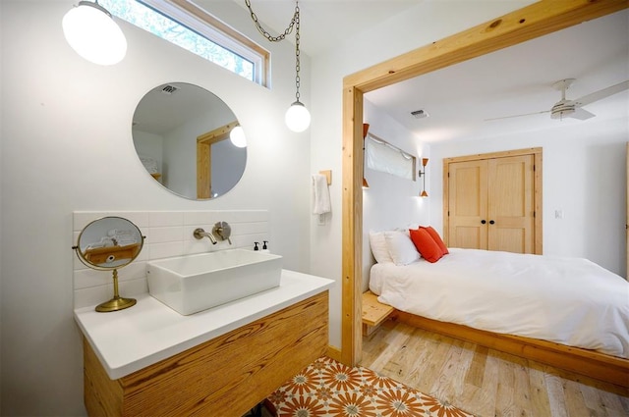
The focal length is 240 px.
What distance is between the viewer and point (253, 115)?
1.64 meters

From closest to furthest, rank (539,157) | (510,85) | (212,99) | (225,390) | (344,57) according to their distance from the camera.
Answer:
(225,390), (212,99), (344,57), (510,85), (539,157)

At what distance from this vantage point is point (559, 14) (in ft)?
3.66

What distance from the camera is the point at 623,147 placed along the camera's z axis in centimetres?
330

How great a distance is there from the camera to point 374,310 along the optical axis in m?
2.30

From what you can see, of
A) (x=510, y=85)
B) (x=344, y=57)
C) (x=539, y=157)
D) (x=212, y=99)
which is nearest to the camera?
(x=212, y=99)

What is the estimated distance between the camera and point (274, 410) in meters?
1.39

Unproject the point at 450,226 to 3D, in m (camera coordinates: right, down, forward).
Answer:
(2.61, 0.34, 4.62)

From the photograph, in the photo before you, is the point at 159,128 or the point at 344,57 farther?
the point at 344,57

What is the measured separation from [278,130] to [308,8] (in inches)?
31.5

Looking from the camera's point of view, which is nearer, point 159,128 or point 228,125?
point 159,128

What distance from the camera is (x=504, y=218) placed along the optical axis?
4098mm

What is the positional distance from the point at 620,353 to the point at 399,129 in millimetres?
3002

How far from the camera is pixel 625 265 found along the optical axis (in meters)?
3.27

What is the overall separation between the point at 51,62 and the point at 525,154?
17.7ft

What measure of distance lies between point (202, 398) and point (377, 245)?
225cm

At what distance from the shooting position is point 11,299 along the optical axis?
87 cm

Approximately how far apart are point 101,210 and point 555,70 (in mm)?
3538

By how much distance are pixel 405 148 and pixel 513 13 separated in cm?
254

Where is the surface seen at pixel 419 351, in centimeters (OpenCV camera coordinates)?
(91, 125, 210)

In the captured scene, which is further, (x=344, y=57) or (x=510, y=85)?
(x=510, y=85)

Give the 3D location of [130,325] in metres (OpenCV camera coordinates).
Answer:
(-0.63, 0.40, 0.82)

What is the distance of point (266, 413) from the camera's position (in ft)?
4.66
